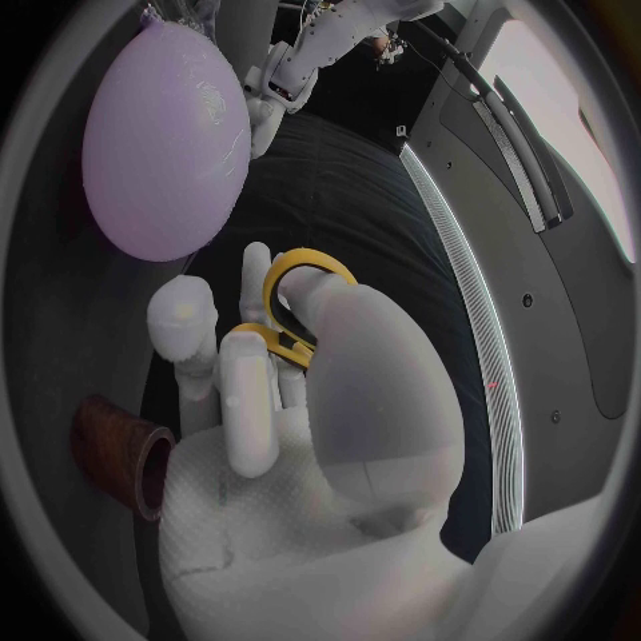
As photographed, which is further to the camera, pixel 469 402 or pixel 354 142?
pixel 354 142

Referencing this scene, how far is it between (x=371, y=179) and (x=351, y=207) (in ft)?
1.953

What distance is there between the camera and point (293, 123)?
58.21 inches

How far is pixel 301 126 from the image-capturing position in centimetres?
149.6

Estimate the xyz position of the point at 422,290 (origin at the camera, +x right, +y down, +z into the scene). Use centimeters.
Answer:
(71.2, -15.9, 106.7)

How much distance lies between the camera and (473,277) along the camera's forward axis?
1.138m

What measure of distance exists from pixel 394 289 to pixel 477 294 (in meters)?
0.866

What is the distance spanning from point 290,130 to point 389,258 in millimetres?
1413

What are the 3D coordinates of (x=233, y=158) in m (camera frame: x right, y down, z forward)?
(-0.067, -0.106, 0.115)

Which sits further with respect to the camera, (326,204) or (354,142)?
(354,142)

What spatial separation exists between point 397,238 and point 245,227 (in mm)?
1018

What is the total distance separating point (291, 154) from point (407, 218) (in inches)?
42.12

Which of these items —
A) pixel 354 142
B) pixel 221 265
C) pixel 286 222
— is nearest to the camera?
pixel 221 265

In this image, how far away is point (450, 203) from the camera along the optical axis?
4.391 feet

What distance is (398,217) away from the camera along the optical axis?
1.312m

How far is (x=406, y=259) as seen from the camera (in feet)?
3.672

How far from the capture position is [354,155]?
60.44 inches

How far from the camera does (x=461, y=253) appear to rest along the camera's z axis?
124.8 centimetres

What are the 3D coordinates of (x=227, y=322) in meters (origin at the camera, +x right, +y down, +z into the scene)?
(-0.311, 0.006, 0.596)

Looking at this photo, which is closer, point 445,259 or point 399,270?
point 399,270

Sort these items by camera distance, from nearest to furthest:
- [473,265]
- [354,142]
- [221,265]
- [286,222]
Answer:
[221,265]
[286,222]
[473,265]
[354,142]

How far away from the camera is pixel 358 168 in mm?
1425

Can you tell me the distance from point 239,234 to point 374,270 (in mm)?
714
